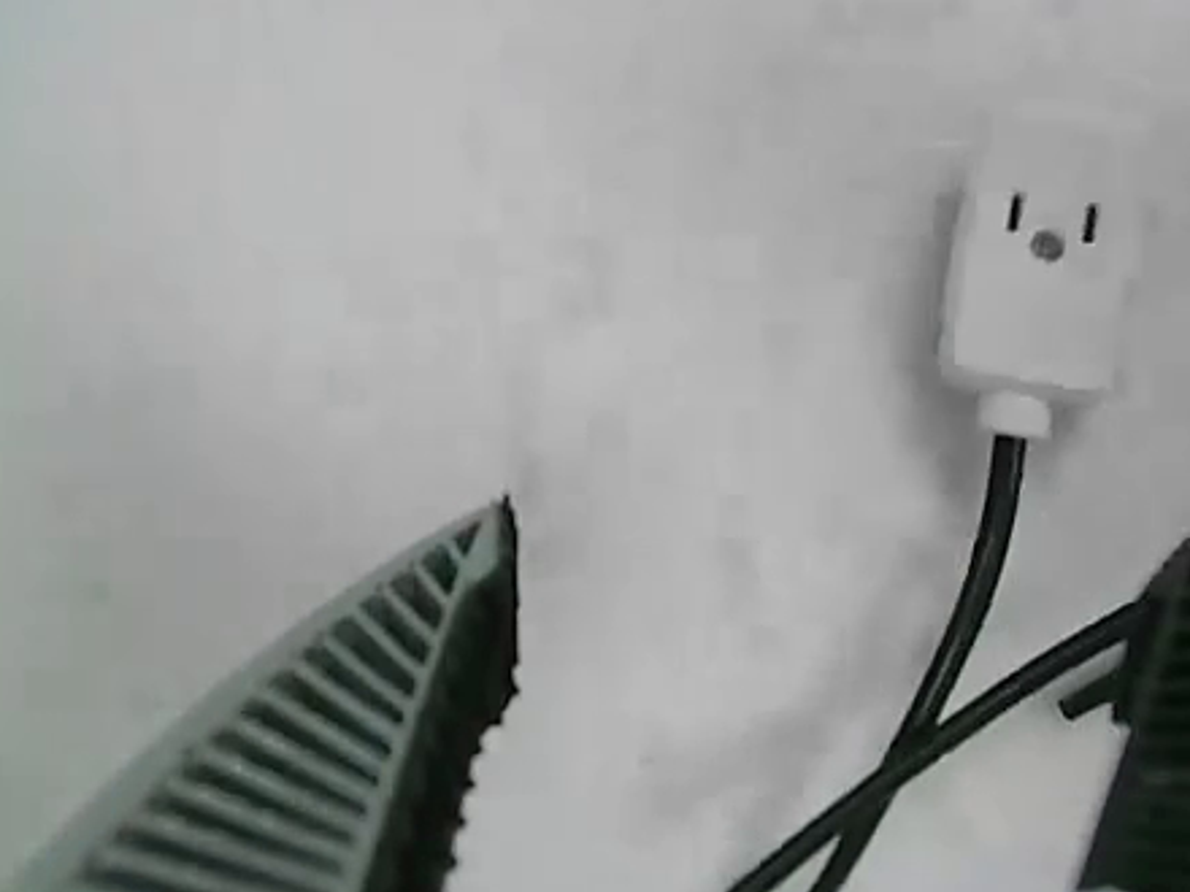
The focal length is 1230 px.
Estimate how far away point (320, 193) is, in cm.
23.6
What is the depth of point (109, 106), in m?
0.248
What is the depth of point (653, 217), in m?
0.220
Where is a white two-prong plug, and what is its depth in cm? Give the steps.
Position in the image: (1048, 239)
Edges: (1012, 434), (1070, 125)
Apparent size = √((1070 - 1012)² + (434 - 125)²) = 314 px
Physical size ≈ 5.2 cm
Depth = focal length · physical size / apparent size = 1230 · 5.2 / 314 = 20.4 cm
